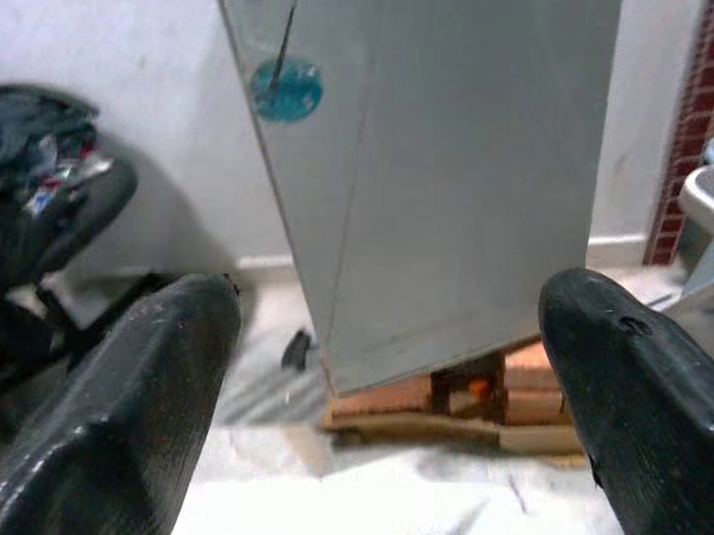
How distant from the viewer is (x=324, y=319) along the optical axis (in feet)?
2.271

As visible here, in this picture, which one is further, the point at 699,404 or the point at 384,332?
the point at 384,332

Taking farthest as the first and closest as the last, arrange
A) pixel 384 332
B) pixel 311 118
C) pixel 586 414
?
pixel 384 332 > pixel 311 118 > pixel 586 414

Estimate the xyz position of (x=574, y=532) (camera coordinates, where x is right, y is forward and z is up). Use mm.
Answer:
(352, 758, -428)

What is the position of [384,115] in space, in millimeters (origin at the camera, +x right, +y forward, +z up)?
(31, 536, 169)

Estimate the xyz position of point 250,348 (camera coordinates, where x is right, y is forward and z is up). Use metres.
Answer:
(-0.274, 1.232, -0.210)

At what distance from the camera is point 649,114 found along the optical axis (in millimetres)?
982

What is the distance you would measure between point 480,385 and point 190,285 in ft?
3.176

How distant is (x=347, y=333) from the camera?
0.721 metres

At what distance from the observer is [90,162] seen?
1072mm

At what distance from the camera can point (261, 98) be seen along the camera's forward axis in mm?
480

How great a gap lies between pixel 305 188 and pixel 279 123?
0.085 m

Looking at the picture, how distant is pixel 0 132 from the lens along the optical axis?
3.189ft

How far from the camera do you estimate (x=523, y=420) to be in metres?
0.860

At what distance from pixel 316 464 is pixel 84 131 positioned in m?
0.884

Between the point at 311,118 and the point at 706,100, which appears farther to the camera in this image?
the point at 706,100

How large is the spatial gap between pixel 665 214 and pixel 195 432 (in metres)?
1.259

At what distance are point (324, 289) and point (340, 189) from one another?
153 mm

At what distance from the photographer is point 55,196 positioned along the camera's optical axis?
3.096 ft

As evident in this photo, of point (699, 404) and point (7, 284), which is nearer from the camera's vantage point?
point (699, 404)

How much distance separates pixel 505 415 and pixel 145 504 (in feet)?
2.934

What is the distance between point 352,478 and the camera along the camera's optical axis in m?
0.895

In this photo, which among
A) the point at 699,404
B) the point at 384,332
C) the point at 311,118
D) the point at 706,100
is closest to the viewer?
the point at 699,404
